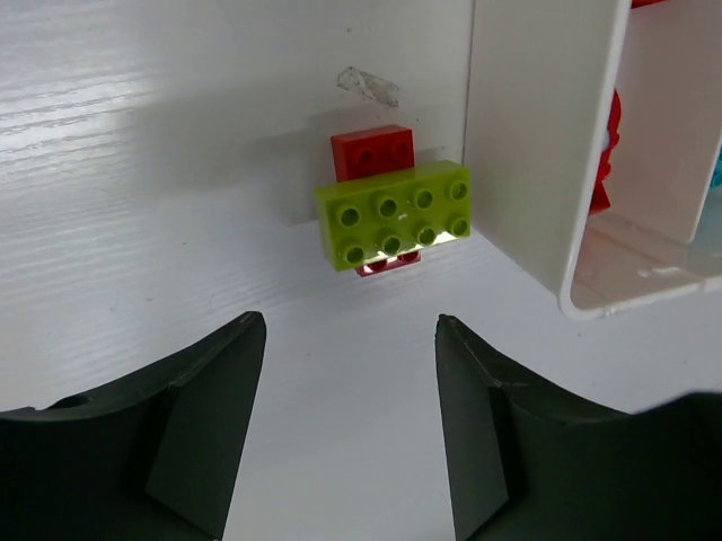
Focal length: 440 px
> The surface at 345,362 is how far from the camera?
25.0 cm
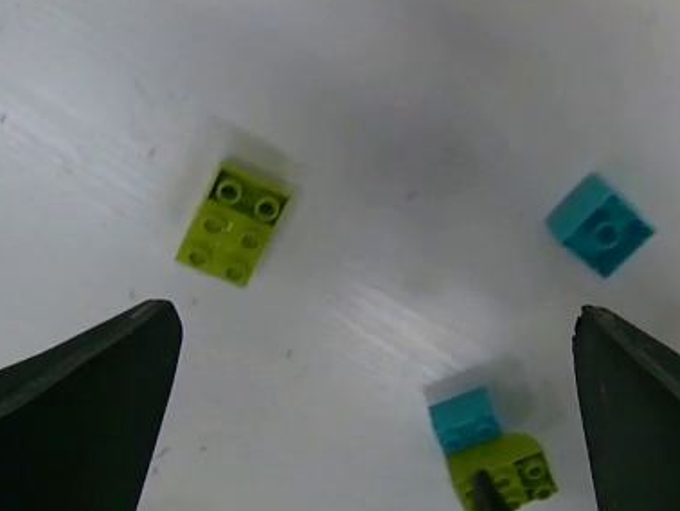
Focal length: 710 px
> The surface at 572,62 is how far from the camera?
28.2 cm
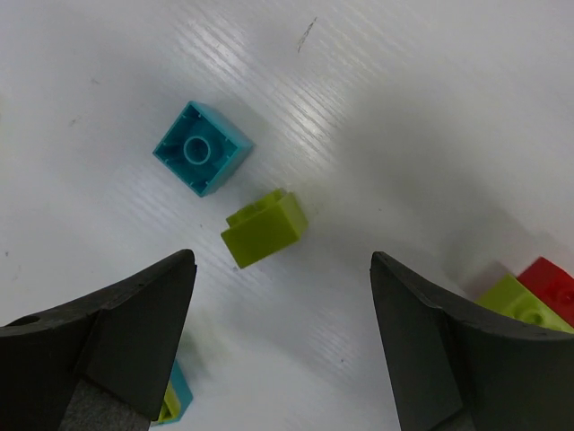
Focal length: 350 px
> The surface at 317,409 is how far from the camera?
20.5 cm
